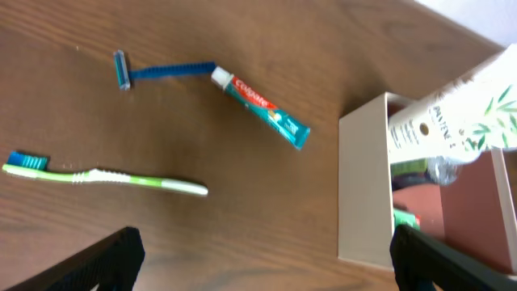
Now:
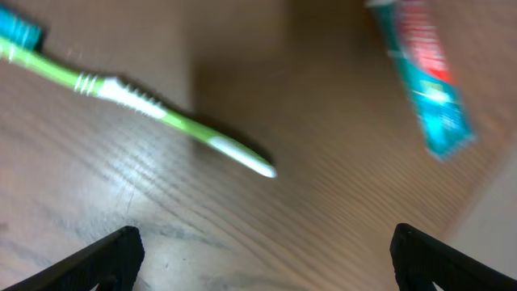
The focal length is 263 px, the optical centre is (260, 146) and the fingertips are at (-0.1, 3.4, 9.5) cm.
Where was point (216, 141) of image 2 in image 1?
[165, 182]
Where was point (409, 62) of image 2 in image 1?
[252, 106]
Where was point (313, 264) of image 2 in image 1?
[264, 247]
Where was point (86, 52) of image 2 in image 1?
[74, 162]
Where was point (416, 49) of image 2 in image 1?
[251, 99]
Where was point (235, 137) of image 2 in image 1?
[177, 178]
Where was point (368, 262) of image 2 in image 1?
[299, 231]
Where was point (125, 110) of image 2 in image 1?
[105, 185]
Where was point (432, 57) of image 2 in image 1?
[260, 100]
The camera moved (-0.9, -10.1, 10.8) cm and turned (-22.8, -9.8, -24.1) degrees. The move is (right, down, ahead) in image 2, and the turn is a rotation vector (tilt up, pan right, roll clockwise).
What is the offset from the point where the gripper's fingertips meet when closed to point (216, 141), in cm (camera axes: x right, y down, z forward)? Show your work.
Match in image 1: (165, 182)
Lens distortion: small
Corrected for the turn = (165, 182) rotated by (22.8, 9.8, 24.1) degrees = (225, 46)
Shift in y = 46 - 141 = -95 px
Pixels from centre = 46 - 146 = -100 px
Depth = (focal length × move down - pixels from centre × move ahead) / shift = (263 × (-10.1) - (-100) × 10.8) / (-95) = (-2656.3 - (-1080)) / (-95) = -1576.3 / (-95) = 16.6 cm
Right of the camera = (x - centre x) × depth / focal length = (216 - 260) × 16.6 / 263 = -2.8 cm
Down from the camera = (y - centre y) × depth / focal length = (141 - 146) × 16.6 / 263 = -0.3 cm
Offset = (right, down, depth) - fingertips = (-2.8, -0.3, 16.6) - (-0.1, 3.4, 9.5) = (-2.7, -3.7, 7.1) cm
Would the fingertips close on that exact spot? no
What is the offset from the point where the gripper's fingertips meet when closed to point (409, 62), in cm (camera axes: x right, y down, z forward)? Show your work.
Match in image 1: (252, 106)
Lens distortion: small
Corrected for the turn = (252, 106) rotated by (22.8, 9.8, 24.1) degrees = (344, -3)
Shift in x = 344 - 409 = -65 px
Pixels from centre = 344 - 260 = 84 px
Depth = (focal length × move right - pixels from centre × move ahead) / shift = (263 × (-0.9) - 84 × 10.8) / (-65) = (-236.7 - 907.2) / (-65) = -1143.9 / (-65) = 17.6 cm
Right of the camera = (x - centre x) × depth / focal length = (409 - 260) × 17.6 / 263 = 10.0 cm
Down from the camera = (y - centre y) × depth / focal length = (62 - 146) × 17.6 / 263 = -5.6 cm
Offset = (right, down, depth) - fingertips = (10.0, -5.6, 17.6) - (-0.1, 3.4, 9.5) = (10.1, -9.0, 8.1) cm
Would the fingertips close on that exact spot? no
